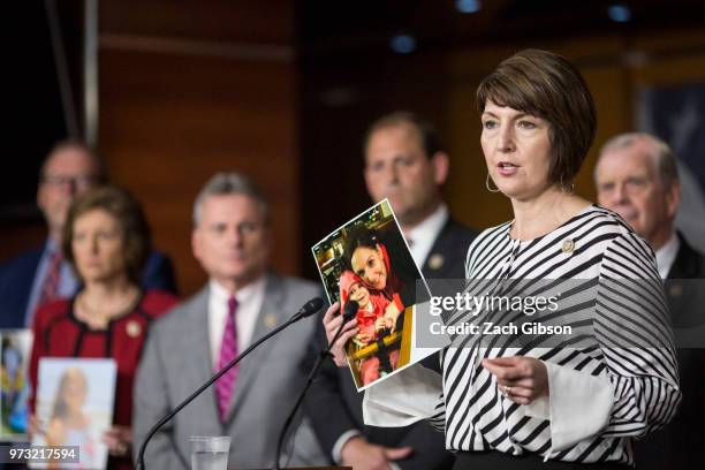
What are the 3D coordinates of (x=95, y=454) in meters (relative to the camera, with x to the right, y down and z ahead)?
(-0.81, 0.69, 6.94)

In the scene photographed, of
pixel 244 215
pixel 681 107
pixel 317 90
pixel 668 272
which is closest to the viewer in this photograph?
pixel 668 272

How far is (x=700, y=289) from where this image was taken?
535 cm

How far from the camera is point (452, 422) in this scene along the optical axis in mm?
4316

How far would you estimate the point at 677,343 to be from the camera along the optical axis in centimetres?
502

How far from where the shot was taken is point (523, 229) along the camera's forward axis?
433cm

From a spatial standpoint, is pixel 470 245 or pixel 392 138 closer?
pixel 470 245

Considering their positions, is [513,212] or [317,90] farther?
[317,90]

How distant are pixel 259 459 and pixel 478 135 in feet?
7.15

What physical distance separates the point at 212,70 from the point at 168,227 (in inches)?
36.0

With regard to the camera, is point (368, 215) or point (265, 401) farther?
point (265, 401)

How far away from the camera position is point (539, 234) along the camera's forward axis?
424cm

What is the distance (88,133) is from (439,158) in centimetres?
458

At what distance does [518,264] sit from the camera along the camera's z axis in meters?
4.26

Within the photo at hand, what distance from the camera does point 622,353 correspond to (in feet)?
12.8

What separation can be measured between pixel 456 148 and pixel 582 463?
13.5ft

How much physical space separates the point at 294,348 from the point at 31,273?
2.40 metres

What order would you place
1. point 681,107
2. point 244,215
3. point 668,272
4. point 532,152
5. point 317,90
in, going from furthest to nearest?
point 317,90 → point 681,107 → point 244,215 → point 668,272 → point 532,152

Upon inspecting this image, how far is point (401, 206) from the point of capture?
664 cm

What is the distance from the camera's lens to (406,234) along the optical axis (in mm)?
6559

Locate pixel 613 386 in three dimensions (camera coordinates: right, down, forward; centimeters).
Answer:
(45, 26, 385)

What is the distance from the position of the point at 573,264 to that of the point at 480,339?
0.33m

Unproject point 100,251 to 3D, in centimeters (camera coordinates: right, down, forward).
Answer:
(-88, 6, 773)
